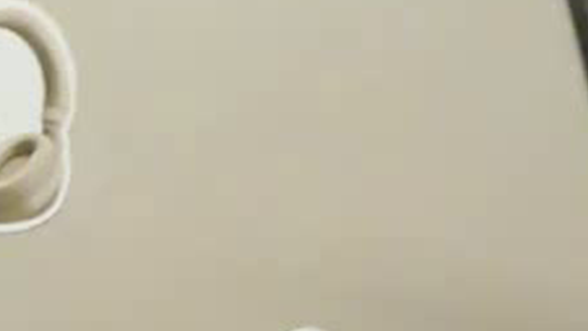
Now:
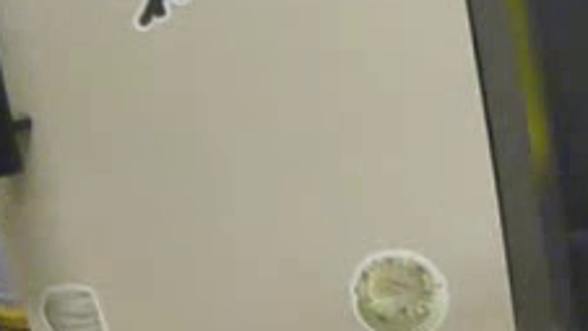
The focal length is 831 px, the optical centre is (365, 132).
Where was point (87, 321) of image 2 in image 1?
out of view
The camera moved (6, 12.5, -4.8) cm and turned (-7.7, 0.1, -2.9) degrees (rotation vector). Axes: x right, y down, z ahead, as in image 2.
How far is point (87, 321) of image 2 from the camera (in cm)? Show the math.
Match in image 1: out of view, so can't triangulate
Depth by eye ~ 41.1 cm
